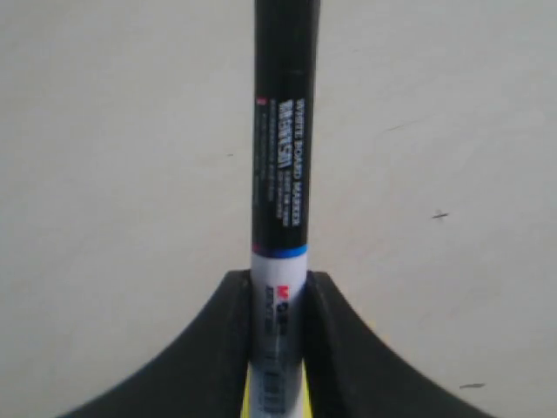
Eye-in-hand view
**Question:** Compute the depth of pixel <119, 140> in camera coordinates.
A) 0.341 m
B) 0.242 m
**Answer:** A)

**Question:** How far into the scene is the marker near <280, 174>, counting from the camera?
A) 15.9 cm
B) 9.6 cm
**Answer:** B)

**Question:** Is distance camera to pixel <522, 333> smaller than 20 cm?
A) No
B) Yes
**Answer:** A)

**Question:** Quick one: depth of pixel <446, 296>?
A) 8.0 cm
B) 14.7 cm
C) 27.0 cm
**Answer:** C)

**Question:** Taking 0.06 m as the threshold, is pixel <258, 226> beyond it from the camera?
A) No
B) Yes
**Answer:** B)

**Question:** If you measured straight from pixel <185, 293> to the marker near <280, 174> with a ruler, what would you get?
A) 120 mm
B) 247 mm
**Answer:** B)

